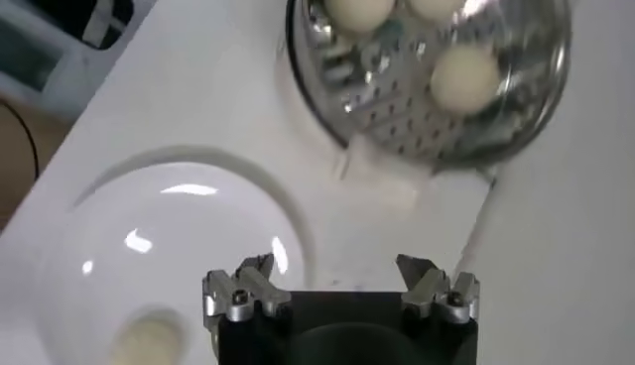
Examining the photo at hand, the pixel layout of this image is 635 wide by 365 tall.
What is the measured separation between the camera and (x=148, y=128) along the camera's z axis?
0.434m

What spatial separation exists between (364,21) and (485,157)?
20.2cm

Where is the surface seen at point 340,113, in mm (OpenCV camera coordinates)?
(21, -79, 358)

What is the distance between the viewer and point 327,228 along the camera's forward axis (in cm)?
50.4

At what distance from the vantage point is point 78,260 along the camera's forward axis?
0.404 metres

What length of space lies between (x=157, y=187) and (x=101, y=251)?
10.4 cm

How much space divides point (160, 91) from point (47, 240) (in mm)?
227

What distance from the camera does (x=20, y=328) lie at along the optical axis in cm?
38.9

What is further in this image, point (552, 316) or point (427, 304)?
point (552, 316)

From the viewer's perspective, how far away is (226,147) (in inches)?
18.21

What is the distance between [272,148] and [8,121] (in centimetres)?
93.2

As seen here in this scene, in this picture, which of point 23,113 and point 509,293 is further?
point 23,113

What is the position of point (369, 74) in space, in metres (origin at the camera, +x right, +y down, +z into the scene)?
(0.054, -0.124, 0.366)

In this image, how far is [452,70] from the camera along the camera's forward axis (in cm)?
36.3

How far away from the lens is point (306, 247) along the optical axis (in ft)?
1.623

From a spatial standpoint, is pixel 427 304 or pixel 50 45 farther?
pixel 50 45

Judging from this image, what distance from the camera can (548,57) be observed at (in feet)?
1.153

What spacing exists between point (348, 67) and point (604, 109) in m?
0.416

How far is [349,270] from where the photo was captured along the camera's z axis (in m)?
0.513

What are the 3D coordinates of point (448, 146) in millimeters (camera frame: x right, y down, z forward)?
(154, -48, 395)

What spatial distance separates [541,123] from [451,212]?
0.245 metres

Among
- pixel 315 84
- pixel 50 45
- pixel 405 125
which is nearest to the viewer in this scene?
pixel 315 84

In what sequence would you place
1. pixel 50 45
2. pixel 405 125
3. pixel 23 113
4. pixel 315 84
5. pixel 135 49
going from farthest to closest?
pixel 23 113, pixel 50 45, pixel 135 49, pixel 405 125, pixel 315 84
